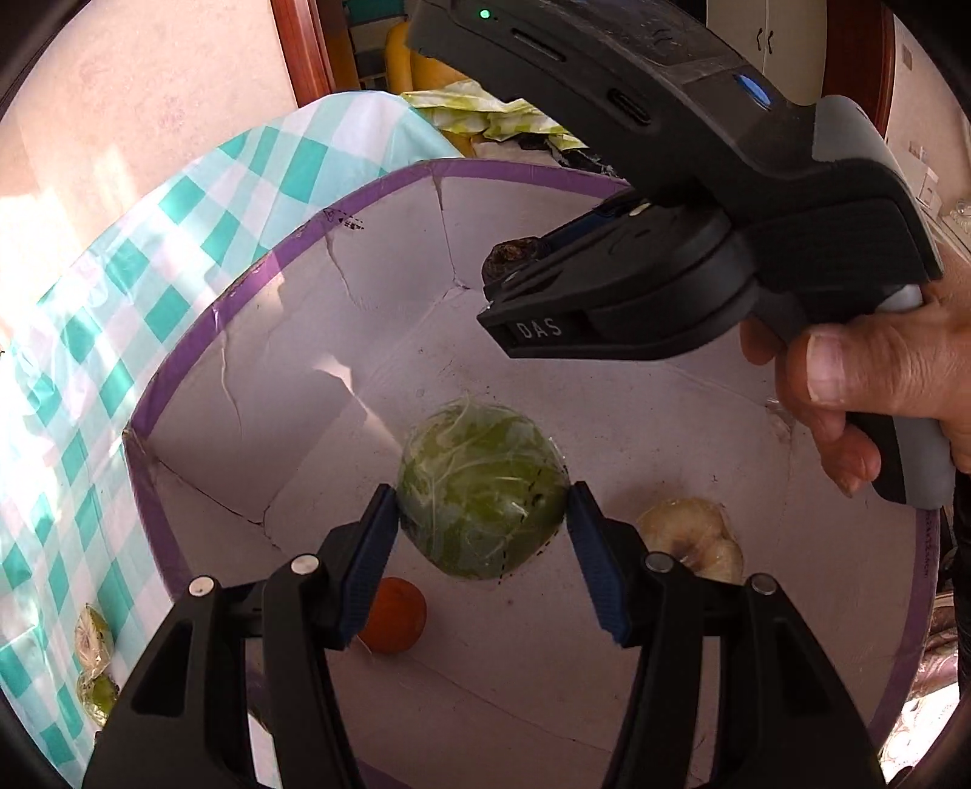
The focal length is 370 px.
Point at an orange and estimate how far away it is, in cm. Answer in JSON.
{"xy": [399, 612], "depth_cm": 14.5}
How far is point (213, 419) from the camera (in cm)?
15.7
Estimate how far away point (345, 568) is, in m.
0.074
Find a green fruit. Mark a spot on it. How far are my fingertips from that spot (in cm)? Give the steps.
Where the fingertips would meet: at (482, 496), depth ~ 13.1 cm
Green fruit: at (483, 486), depth ~ 9.8 cm
Ahead = object depth - fingertip depth = 9.8 - 13.1 = -3.3 cm
Right of the fingertips ~ 0.0 cm
Down from the fingertips ~ -1.2 cm
Distance = sqrt(ahead**2 + right**2 + down**2) = sqrt((-3.3)**2 + 0.0**2 + (-1.2)**2) = 3.5 cm
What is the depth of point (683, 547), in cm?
14.3
